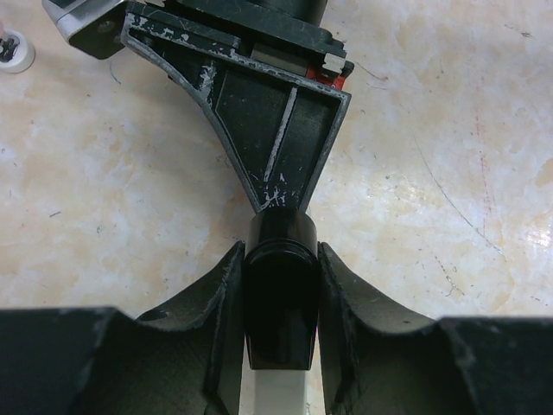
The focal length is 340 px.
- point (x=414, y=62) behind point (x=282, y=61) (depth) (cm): 9.5
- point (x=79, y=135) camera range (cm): 22.6
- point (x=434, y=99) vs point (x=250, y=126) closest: point (x=250, y=126)
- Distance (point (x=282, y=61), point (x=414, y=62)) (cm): 14.2
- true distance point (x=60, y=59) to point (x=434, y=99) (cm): 26.7
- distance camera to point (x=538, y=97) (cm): 25.0
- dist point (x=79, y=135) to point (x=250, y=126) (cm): 14.1
